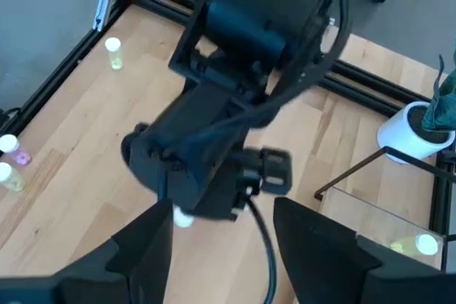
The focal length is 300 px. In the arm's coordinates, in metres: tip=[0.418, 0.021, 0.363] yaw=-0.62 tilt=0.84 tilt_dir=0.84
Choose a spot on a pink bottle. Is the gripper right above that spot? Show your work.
Pink bottle: at (7, 143)
Where the gripper would land: (176, 286)
Gap right in the image ≈ -0.258 m
Gap up in the image ≈ 0.186 m
Image right, in the arm's axes = (cos(yaw), sin(yaw)) = (cos(-0.62), sin(-0.62)) = (0.814, -0.581)
Image up, in the arm's axes = (-sin(yaw), cos(yaw)) = (0.581, 0.814)
Move = gap right · image right + gap up · image up = -0.258 · (0.814, -0.581) + 0.186 · (0.581, 0.814) = (-0.102, 0.301) m
Target = tip + move = (0.418, 0.021) + (-0.102, 0.301) = (0.316, 0.322) m
Distance to move = √((-0.102)² + 0.301²) = 0.318 m
Lined up (within 0.02 m)? 0.318 ≥ 0.02, so no
